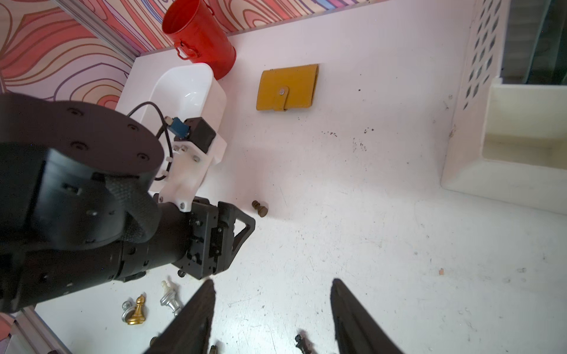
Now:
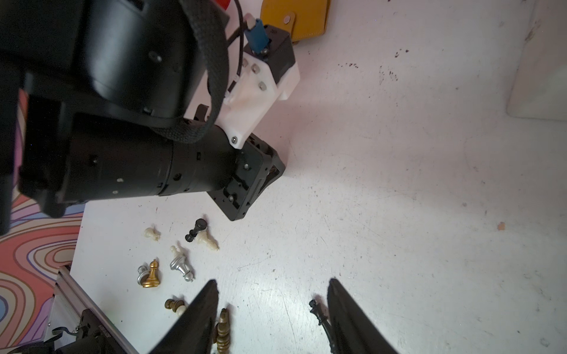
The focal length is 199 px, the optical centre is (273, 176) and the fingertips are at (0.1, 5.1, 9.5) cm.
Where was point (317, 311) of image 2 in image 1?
[301, 345]
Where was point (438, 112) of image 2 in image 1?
[395, 179]
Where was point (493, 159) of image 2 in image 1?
[433, 219]
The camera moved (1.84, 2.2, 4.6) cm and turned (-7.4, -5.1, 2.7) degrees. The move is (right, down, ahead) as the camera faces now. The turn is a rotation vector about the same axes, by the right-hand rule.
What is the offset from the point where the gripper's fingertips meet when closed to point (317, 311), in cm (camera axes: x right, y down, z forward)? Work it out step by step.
Same point in image 1: (301, 345)
Lens distortion: small
With the camera's turn undone = (301, 345) rotated by (7.4, 5.1, -2.7) degrees = (323, 306)
Disparity in x = 323 - 317 = 6 px, too small to triangulate
Depth ≈ 21.4 cm
Right of the camera ≈ 4.7 cm
Down from the camera ≈ 13.6 cm
Offset = (right, down, depth) - fingertips = (4.7, 13.6, 21.4) - (0.1, 5.1, 9.5) = (4.6, 8.5, 11.9) cm
Would closing now pinch that exact spot? no
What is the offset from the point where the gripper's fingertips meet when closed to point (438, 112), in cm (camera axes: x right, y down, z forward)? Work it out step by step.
Same point in image 1: (395, 179)
Lens distortion: small, but non-square pixels can throw off triangulation
Depth ≈ 19.5 cm
Right of the camera ≈ 16.3 cm
Down from the camera ≈ -5.9 cm
Offset = (right, down, depth) - fingertips = (16.3, -5.9, 19.5) - (0.1, 5.1, 9.5) = (16.2, -11.0, 10.0) cm
Would closing now pinch that exact spot? no
